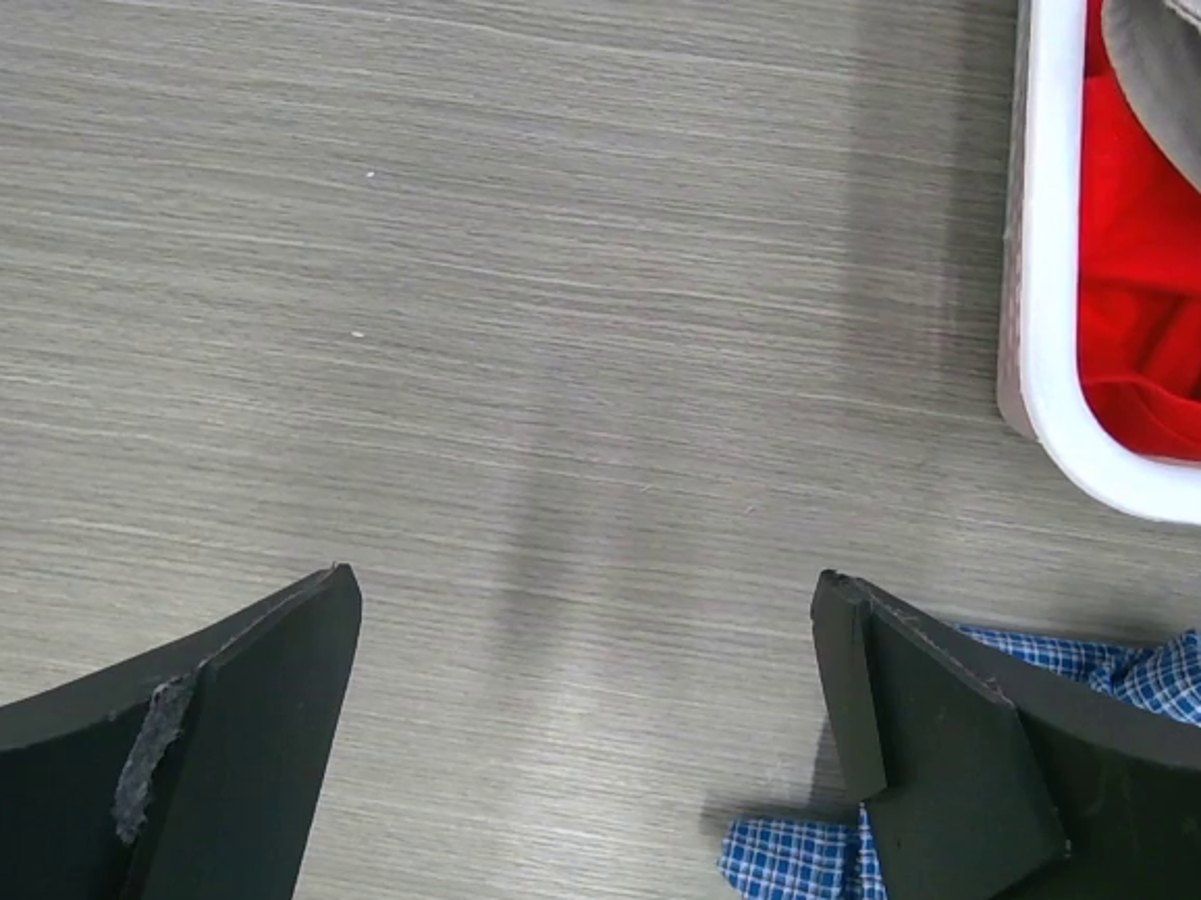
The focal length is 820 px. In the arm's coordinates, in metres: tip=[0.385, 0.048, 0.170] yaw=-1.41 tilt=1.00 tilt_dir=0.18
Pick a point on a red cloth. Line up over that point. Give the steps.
Red cloth: pixel (1168, 271)
Where the gripper would land: (606, 600)
Offset right in the picture ≈ 0.167 m
Offset up in the picture ≈ 0.098 m
Picture right, in the arm's axes = (cos(yaw), sin(yaw)) = (cos(-1.41), sin(-1.41)) = (0.160, -0.987)
Picture up, in the arm's axes = (-sin(yaw), cos(yaw)) = (0.987, 0.160)
Move = offset right × picture right + offset up × picture up = 0.167 × (0.160, -0.987) + 0.098 × (0.987, 0.160) = (0.123, -0.149) m
Target = tip + move = (0.385, 0.048) + (0.123, -0.149) = (0.508, -0.101) m
Length of the move = √(0.123² + (-0.149)²) = 0.193 m
Already lined up (within 0.02 m)? 0.193 ≥ 0.02, so no
